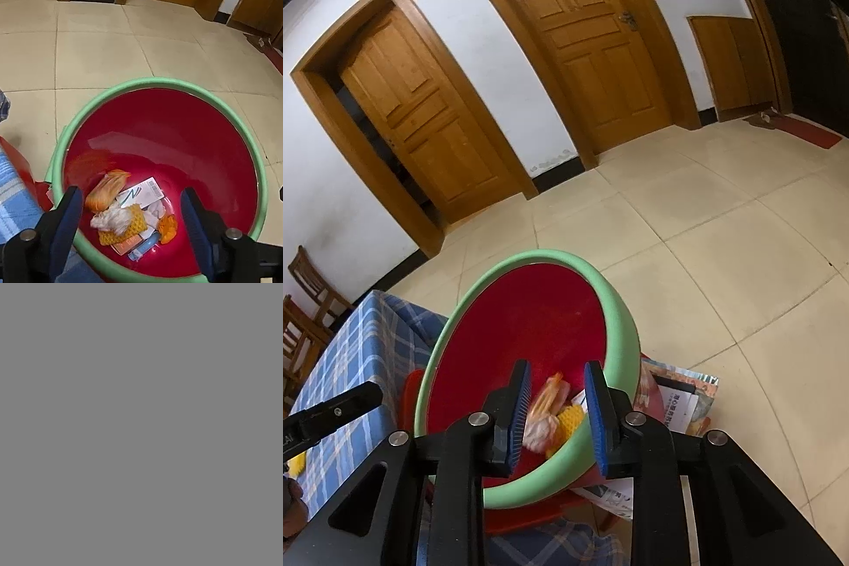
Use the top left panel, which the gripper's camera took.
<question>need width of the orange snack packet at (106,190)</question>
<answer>A grasp on the orange snack packet at (106,190) requires a jaw opening of about 4.1 cm.</answer>
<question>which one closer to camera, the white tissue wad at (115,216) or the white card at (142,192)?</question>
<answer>Checking the white tissue wad at (115,216) against the white card at (142,192), the one with less depth is the white tissue wad.</answer>
